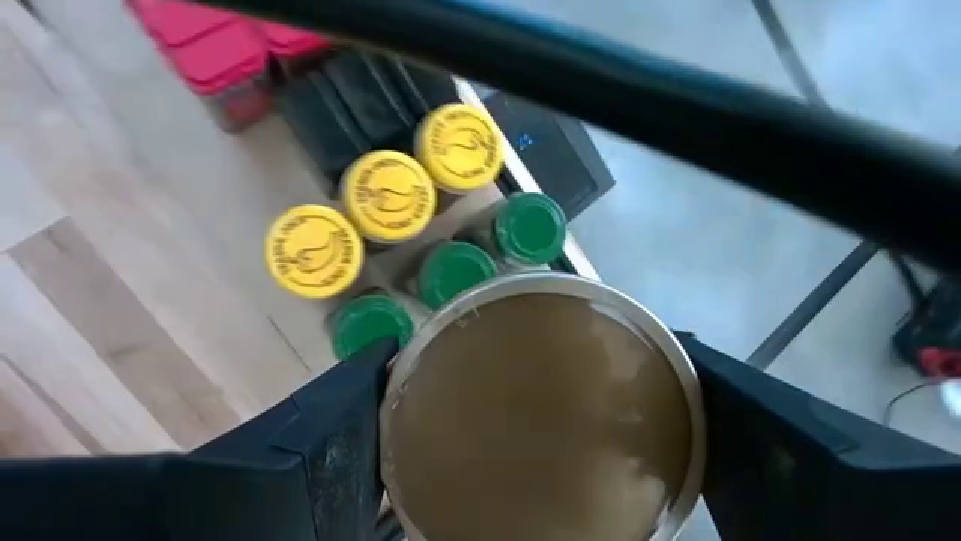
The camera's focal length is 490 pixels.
Would the gripper still be short of the green-lidded jars at 491,244 after advancing 30 centimeters in the direction it points?
No.

Sighting down the gripper, is the green-lidded jars at 491,244 within 5 centimeters of that line?
Yes.

